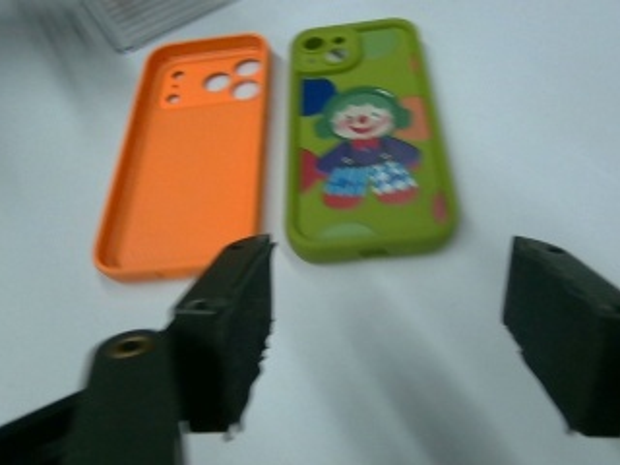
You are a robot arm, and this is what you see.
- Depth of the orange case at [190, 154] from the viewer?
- ~0.233 m
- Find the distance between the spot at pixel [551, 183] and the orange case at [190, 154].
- ~0.182 m
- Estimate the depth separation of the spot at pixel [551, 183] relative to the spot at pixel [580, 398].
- ~0.115 m
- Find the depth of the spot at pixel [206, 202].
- ~0.214 m
